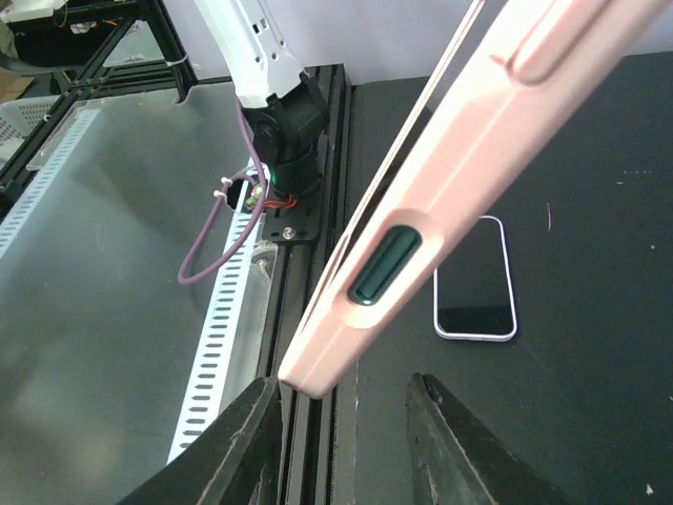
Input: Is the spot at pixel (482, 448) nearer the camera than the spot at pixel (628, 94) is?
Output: yes
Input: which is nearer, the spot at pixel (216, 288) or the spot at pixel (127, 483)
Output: the spot at pixel (127, 483)
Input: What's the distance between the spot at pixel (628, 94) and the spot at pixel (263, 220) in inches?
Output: 21.4 in
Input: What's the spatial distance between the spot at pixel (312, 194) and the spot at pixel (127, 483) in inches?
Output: 14.4 in
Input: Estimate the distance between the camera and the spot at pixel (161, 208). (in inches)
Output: 22.8 in
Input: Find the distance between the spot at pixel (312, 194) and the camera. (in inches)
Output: 20.9 in
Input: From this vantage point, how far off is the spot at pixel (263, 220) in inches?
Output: 21.0 in
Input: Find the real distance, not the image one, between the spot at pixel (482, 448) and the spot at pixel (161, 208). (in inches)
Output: 23.2 in
